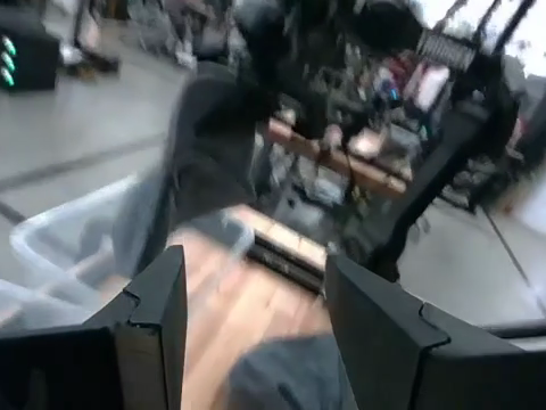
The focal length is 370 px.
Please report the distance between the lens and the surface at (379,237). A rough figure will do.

0.6m.

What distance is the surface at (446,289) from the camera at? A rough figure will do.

2.7m.

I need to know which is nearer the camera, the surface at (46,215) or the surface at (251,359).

The surface at (46,215).

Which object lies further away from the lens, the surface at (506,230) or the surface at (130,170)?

The surface at (506,230).

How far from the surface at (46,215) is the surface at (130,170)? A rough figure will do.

2.3m.

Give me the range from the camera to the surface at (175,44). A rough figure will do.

4.6m.

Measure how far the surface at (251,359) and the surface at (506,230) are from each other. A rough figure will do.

4.6m.

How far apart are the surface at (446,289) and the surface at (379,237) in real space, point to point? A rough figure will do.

2.4m.

